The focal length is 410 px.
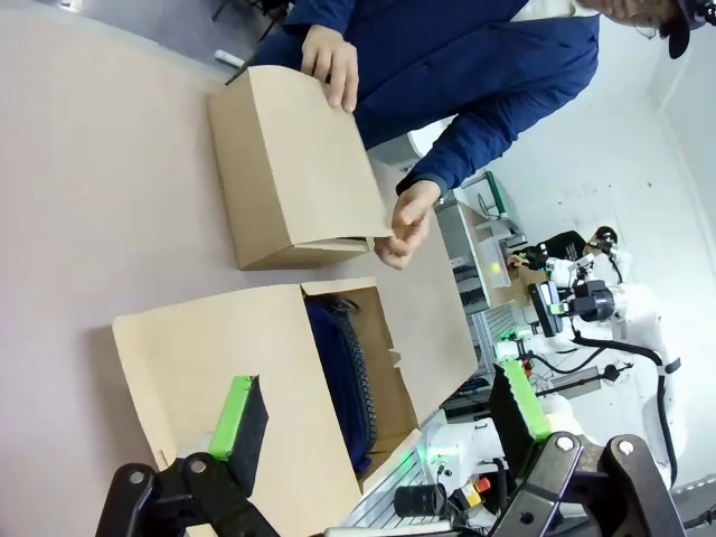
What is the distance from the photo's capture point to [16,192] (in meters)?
0.252

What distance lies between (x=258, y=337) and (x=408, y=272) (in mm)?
593

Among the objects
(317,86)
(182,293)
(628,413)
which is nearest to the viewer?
(182,293)

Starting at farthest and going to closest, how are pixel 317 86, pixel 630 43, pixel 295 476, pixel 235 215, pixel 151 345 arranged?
pixel 630 43 > pixel 317 86 > pixel 235 215 > pixel 295 476 > pixel 151 345

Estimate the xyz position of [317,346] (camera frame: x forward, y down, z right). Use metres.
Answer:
(0.459, 0.082, -0.046)

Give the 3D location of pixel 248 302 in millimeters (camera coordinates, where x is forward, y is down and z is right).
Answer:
(361, 26, -99)

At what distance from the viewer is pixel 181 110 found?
0.450 meters

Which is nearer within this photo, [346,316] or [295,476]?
[295,476]

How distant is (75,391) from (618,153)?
11.824ft

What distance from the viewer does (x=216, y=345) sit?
32.2 centimetres

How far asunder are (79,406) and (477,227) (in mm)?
2456

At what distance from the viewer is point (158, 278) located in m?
0.370

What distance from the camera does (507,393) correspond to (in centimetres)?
12.0

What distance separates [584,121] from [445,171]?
9.893 feet

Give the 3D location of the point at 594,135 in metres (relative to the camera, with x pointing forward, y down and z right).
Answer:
(2.846, -1.153, 1.972)

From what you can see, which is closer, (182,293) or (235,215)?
(182,293)

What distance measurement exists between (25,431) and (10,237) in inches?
6.06

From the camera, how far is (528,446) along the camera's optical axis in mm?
99

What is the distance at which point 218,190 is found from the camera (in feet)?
1.561

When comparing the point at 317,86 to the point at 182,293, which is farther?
the point at 317,86

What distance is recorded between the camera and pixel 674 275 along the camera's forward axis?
8.234 feet

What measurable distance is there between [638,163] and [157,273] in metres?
3.510

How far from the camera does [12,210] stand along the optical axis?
0.247m
